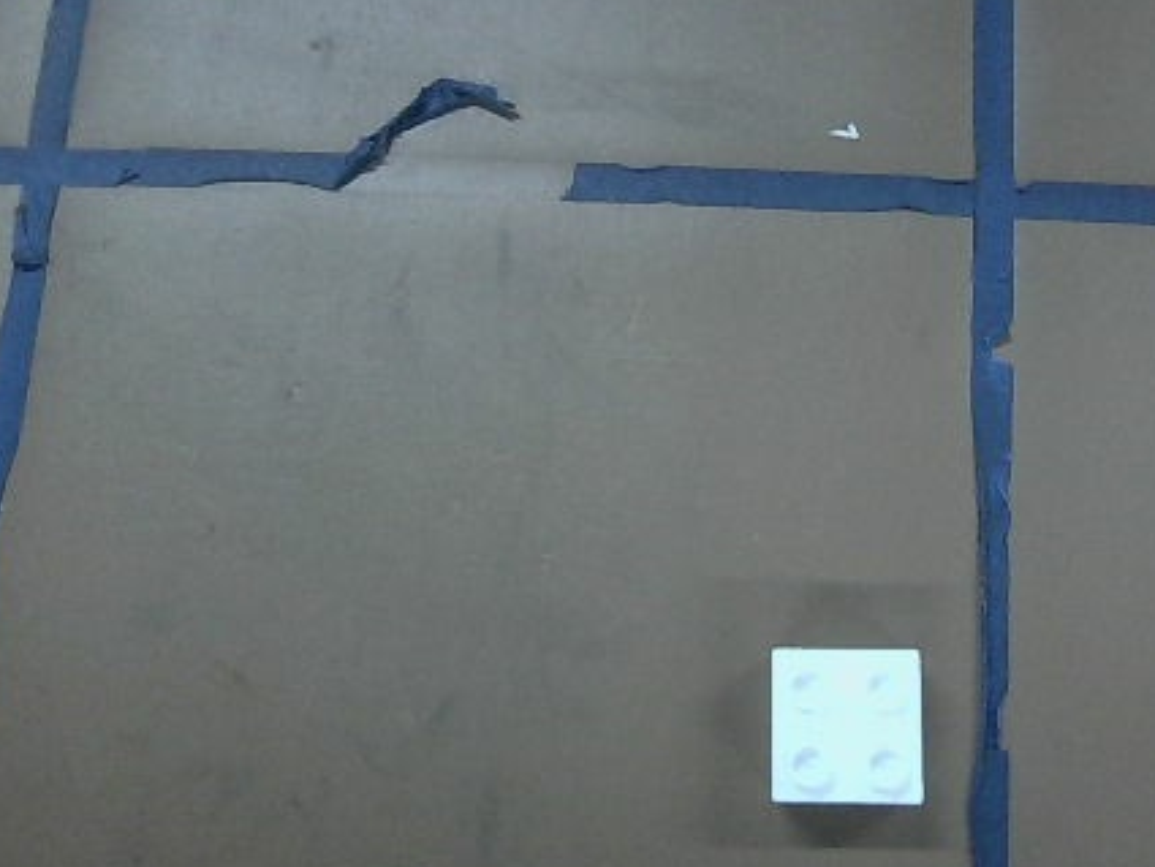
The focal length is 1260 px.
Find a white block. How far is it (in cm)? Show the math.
Pixel: (843, 705)
Endpoints: (847, 650), (847, 803)
Size in the image = 803 - 650 = 153 px
True size ≈ 3.1 cm
Distance from the camera = focal length · true size / size in the image = 1260 · 3.1 / 153 = 25.5 cm
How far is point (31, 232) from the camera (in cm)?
31.6
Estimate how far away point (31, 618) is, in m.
0.30
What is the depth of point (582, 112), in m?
0.32
